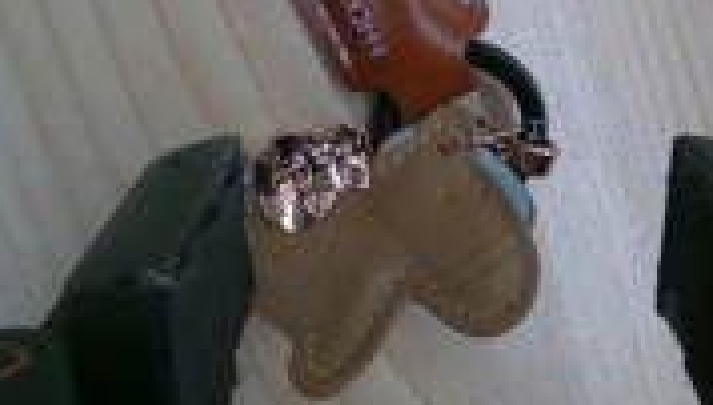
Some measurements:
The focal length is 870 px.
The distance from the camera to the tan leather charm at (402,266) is 13 centimetres.
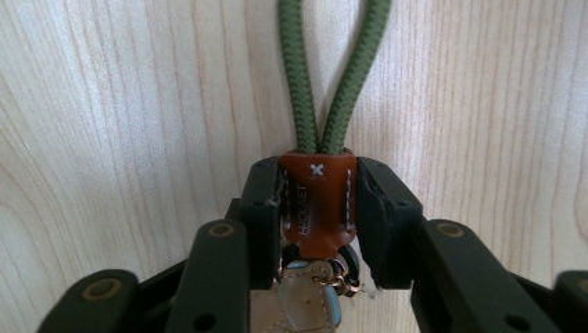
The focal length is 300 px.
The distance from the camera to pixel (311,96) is 10 centimetres.
